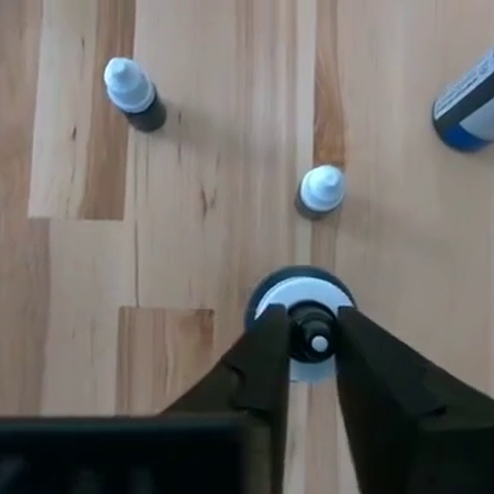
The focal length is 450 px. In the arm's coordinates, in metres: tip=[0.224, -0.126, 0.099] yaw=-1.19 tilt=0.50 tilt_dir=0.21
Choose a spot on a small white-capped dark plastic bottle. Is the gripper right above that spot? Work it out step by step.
Small white-capped dark plastic bottle: at (319, 344)
Going straight down, the gripper lands at: (320, 330)
Offset right in the picture ≈ -0.003 m
Offset up in the picture ≈ -0.002 m
Picture right, in the arm's axes = (cos(yaw), sin(yaw)) = (cos(-1.19), sin(-1.19)) = (0.372, -0.928)
Picture up, in the arm's axes = (-sin(yaw), cos(yaw)) = (0.928, 0.372)
Move = offset right × picture right + offset up × picture up = -0.003 × (0.372, -0.928) + (-0.002) × (0.928, 0.372) = (-0.003, 0.002) m
Goal = tip + move = (0.224, -0.126) + (-0.003, 0.002) = (0.221, -0.124) m
Distance to move = √((-0.003)² + 0.002²) = 0.004 m
Lined up (within 0.02 m)? 0.004 < 0.02, so yes
